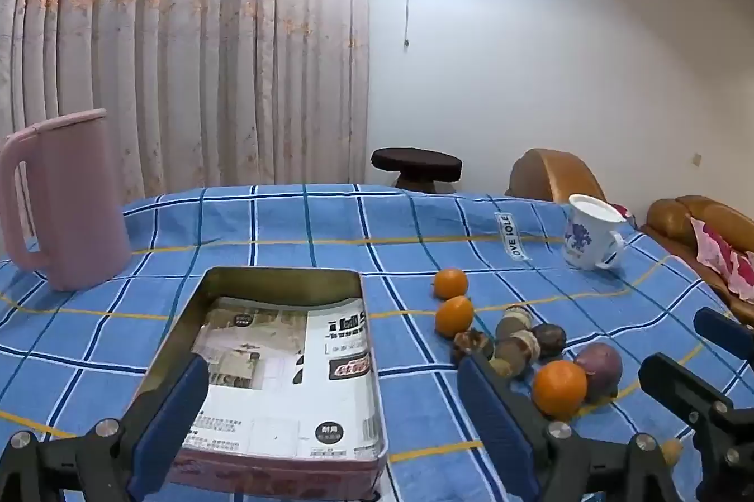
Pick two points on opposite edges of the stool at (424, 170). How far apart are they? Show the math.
Physical span: about 59.0 cm
Opposite edges: (371, 162), (460, 176)
Apparent span = sqrt((460 - 371)^2 + (176 - 162)^2) = 90 px
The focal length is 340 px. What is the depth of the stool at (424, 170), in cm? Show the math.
Distance = focal length * physical span / apparent span = 340 * 59.0 / 90 = 222.9 cm
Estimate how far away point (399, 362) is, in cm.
27.6
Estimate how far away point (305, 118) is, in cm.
189.7
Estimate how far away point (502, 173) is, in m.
2.39
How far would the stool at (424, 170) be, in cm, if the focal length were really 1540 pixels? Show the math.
Distance = focal length * physical span / apparent span = 1540 * 59.0 / 90 = 1009.6 cm
